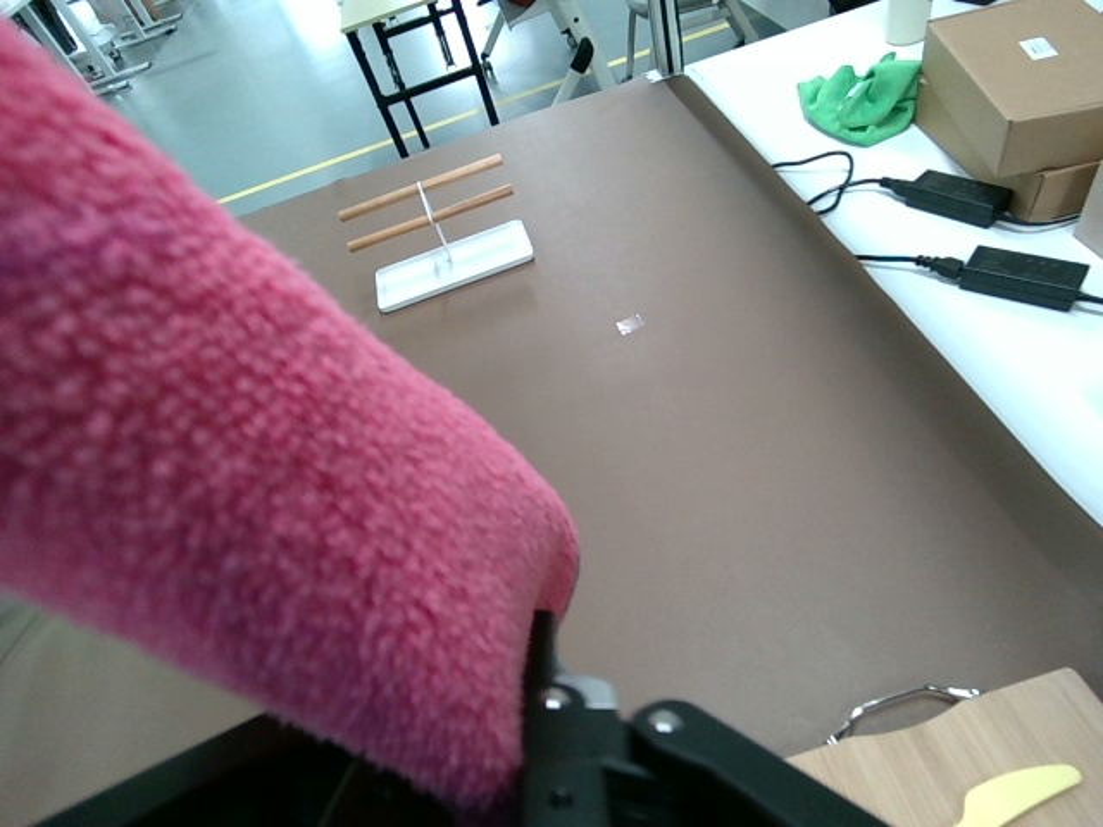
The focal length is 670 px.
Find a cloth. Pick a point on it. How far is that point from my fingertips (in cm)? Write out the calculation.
Where the fingertips would meet: at (511, 658), depth ≈ 16.4 cm
Cloth: at (243, 491), depth ≈ 7.5 cm
Ahead = object depth - fingertip depth = 7.5 - 16.4 = -8.9 cm
Right of the fingertips ≈ -2.5 cm
Down from the fingertips ≈ -5.1 cm
Total distance = √(ahead² + right² + down²) = √((-8.9)² + (-2.5)² + (-5.1)²) = 10.6 cm
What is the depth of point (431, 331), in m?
0.92
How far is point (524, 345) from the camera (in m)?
0.85
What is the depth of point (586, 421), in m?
0.74
